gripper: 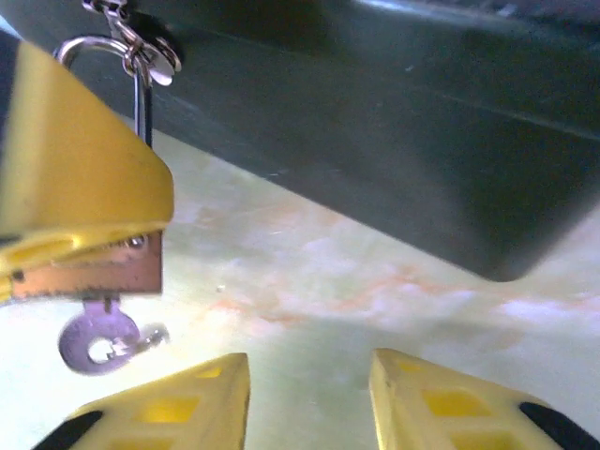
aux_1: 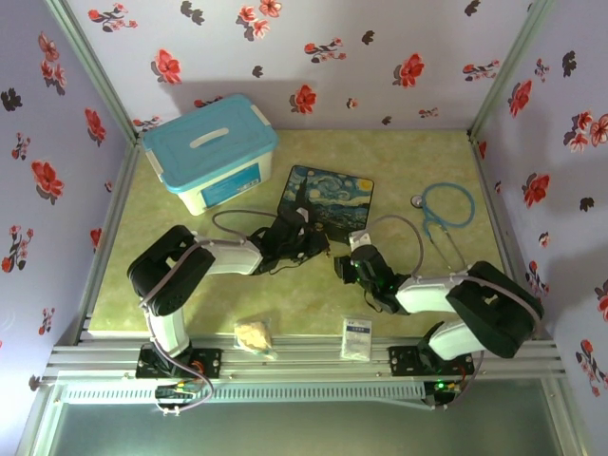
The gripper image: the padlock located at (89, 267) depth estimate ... 7.8 cm
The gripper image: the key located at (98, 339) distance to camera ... 8.7 cm
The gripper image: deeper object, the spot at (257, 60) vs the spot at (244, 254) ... the spot at (244, 254)
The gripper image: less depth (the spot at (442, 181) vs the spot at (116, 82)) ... the spot at (442, 181)
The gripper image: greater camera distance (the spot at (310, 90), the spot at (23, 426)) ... the spot at (23, 426)
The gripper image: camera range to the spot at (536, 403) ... 6.4 cm
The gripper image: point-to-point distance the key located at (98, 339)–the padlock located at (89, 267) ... 2.1 cm
